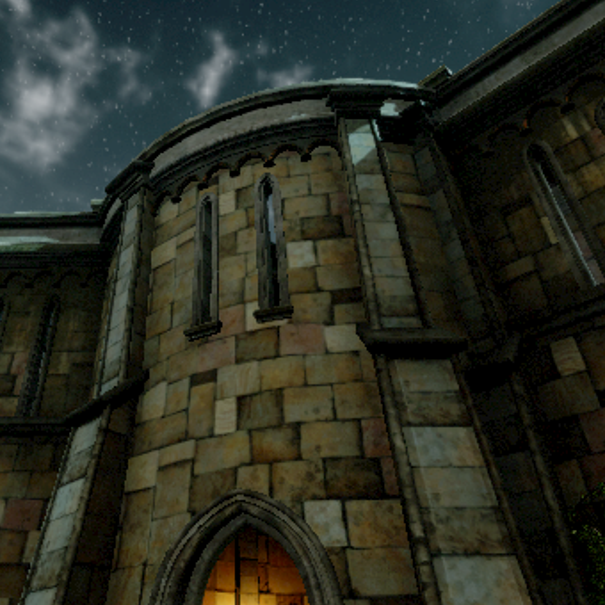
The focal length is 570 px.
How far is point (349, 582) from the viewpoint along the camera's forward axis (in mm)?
5517

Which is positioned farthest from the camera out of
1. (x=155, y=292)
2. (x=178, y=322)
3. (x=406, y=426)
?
(x=155, y=292)

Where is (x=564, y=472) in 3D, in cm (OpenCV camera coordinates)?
(262, 171, 640)

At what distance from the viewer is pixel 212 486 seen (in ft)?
20.7

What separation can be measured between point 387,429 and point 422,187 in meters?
4.00

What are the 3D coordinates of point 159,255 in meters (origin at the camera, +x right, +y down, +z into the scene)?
(-2.35, -0.78, 8.98)

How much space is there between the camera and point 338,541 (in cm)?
574

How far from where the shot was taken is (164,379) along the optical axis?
7583 mm

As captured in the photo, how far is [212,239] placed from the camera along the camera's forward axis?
8468 millimetres

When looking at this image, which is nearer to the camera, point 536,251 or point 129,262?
point 536,251

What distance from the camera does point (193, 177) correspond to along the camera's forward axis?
929cm

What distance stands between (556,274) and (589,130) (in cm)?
206

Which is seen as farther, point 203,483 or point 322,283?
point 322,283

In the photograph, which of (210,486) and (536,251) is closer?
(210,486)

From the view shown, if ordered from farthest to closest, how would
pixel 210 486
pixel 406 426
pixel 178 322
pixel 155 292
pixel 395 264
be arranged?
pixel 155 292 > pixel 178 322 > pixel 395 264 > pixel 210 486 > pixel 406 426

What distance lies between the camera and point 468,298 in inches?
299

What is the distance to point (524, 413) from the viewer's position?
20.7ft

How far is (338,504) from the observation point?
19.5 feet

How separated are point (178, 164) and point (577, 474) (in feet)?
23.2

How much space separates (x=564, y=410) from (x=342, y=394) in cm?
235

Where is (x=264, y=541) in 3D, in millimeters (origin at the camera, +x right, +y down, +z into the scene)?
(-1022, 5753, 14207)

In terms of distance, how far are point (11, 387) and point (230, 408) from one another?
488cm

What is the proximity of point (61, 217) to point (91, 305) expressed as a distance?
7.32ft
